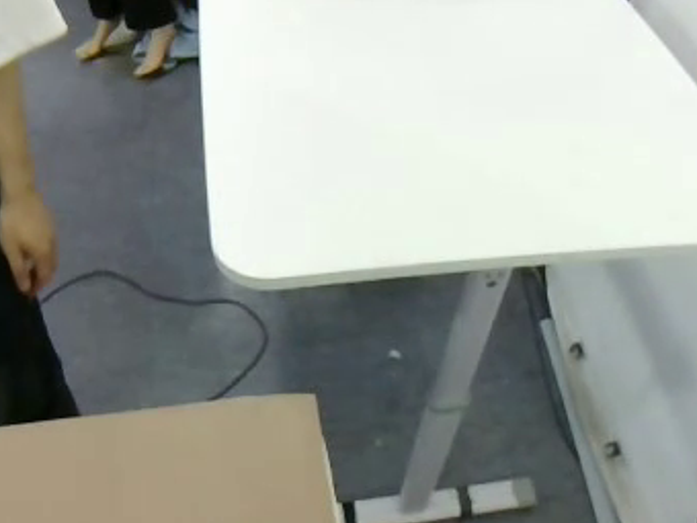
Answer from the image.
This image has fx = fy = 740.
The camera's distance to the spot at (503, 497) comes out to 1.42 m.
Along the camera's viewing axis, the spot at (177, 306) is 1.69 m out.
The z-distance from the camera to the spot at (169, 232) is 1.84 m.
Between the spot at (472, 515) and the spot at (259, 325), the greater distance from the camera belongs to the spot at (259, 325).
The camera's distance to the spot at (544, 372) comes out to 1.69 m.
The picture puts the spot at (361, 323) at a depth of 1.74 m.
